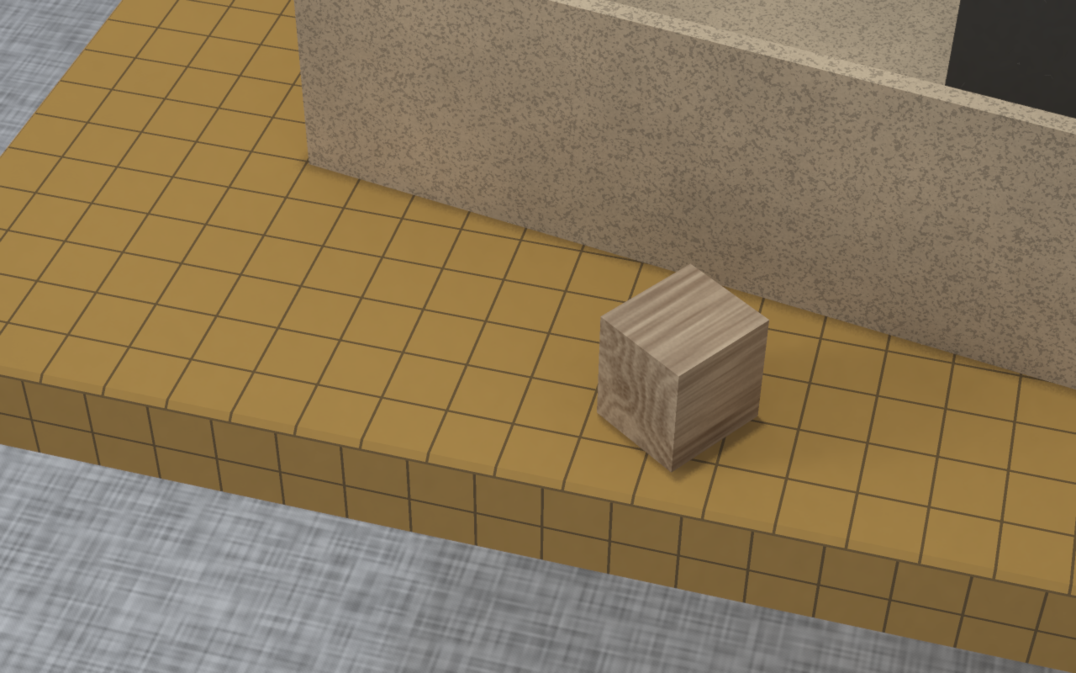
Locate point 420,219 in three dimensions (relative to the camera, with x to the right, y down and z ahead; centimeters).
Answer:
(-3.2, -3.2, 53.5)

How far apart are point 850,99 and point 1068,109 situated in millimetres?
125

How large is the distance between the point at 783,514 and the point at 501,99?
133 millimetres

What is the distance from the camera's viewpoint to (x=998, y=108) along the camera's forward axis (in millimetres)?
449

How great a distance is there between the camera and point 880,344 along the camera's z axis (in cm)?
50.0

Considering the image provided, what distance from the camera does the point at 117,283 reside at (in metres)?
0.515

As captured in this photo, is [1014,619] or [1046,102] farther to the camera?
[1046,102]

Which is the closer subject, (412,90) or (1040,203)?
(1040,203)

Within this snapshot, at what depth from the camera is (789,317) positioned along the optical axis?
507 millimetres

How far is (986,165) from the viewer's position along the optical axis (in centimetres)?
45.7

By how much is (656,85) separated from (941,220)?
0.078 meters

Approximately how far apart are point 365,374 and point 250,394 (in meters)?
0.029

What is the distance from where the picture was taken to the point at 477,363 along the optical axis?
0.494 meters

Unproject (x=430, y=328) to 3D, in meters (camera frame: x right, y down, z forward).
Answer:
(-0.028, -0.002, 0.503)

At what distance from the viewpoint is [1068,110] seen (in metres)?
0.559

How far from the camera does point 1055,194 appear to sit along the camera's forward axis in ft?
1.490

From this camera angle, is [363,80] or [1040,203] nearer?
[1040,203]
